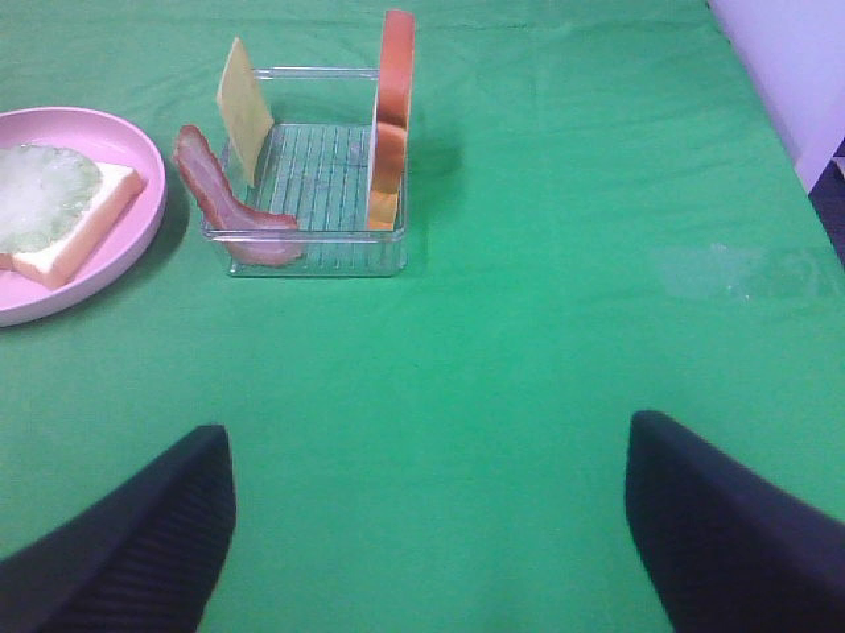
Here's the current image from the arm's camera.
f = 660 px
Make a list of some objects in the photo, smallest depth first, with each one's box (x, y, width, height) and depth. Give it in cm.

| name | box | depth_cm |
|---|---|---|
| pink round tray | [0, 107, 166, 220] | 52.7 |
| wire dish rack | [201, 67, 207, 210] | 53.2 |

